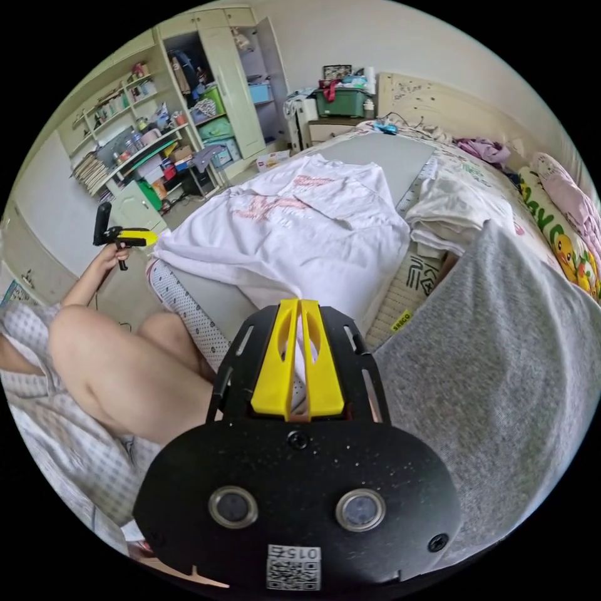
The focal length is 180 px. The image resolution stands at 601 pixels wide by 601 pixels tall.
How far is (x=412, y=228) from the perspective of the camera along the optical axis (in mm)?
304

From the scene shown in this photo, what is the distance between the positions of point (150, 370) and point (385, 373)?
31.6 centimetres

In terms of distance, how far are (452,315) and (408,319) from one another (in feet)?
0.163

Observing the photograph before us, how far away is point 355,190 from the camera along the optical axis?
372 mm

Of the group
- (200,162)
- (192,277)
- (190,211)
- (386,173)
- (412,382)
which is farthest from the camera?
(190,211)

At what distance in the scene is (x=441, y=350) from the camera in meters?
0.123

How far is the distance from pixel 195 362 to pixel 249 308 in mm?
171

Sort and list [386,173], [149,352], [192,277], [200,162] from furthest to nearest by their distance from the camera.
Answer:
1. [200,162]
2. [386,173]
3. [192,277]
4. [149,352]

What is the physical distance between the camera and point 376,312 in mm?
251

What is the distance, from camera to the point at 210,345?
10.70 inches

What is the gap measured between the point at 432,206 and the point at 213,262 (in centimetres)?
45.9

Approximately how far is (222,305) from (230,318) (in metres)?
0.032

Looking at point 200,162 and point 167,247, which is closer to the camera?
point 167,247

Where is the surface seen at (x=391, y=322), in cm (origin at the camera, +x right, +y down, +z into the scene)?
(13.4, 2.5, 24.3)

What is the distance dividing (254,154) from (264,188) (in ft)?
7.110

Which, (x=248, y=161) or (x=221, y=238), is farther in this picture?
(x=248, y=161)

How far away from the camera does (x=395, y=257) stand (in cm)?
28.4

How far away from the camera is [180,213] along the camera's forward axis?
159.7 cm

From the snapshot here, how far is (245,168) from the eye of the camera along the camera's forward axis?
1802 mm

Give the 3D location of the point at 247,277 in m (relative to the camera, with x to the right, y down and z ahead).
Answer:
(-0.089, -0.046, 0.280)

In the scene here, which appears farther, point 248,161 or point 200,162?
point 248,161

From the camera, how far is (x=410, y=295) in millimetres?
254

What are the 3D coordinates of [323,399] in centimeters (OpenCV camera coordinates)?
(0.8, 3.5, 6.0)
